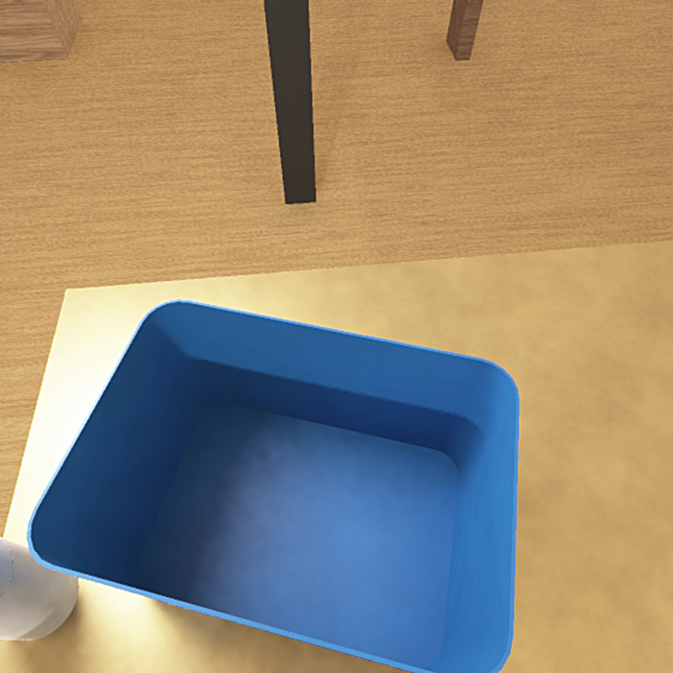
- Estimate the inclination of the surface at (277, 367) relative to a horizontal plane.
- approximately 90 degrees
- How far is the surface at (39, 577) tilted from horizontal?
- approximately 90 degrees
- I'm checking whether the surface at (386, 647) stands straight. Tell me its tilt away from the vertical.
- approximately 90 degrees
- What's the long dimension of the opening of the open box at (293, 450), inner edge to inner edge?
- approximately 22.5 cm
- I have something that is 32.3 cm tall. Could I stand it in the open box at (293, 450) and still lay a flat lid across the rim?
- no
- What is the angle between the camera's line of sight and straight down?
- approximately 33 degrees
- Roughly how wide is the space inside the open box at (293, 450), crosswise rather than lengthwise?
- approximately 15.5 cm
